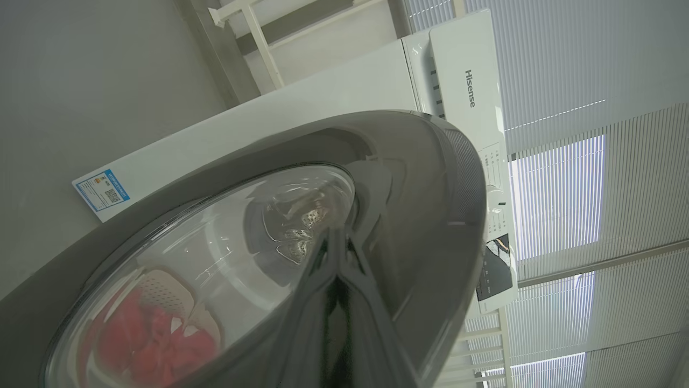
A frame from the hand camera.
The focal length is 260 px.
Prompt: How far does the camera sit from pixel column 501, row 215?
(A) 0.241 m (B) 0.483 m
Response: (B) 0.483 m

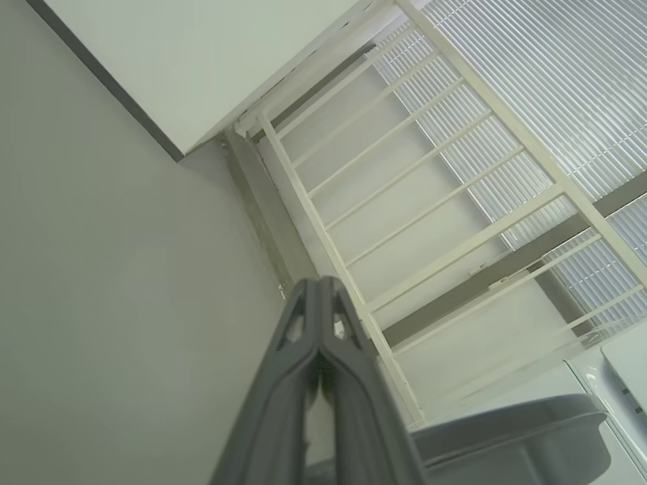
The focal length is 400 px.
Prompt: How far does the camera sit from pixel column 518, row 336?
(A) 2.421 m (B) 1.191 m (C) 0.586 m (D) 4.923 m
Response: (B) 1.191 m

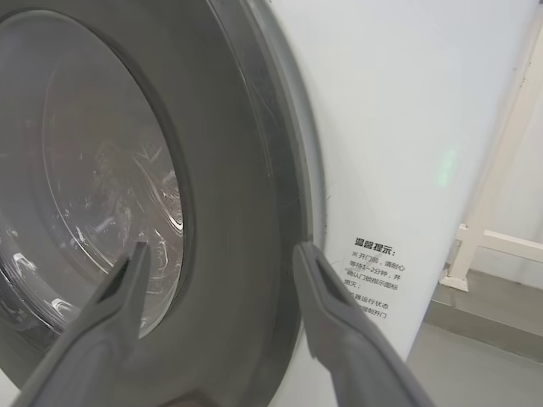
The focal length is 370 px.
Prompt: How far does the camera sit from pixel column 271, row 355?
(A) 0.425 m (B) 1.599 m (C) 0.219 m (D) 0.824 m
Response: (C) 0.219 m

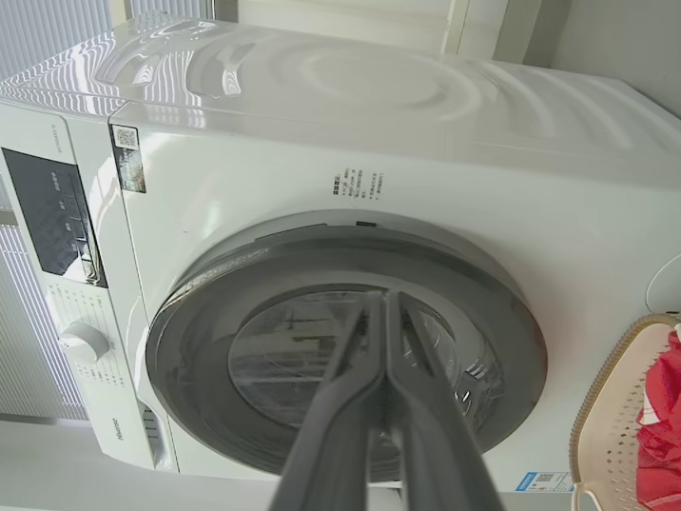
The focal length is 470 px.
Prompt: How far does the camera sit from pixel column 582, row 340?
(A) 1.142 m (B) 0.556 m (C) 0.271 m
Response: (B) 0.556 m

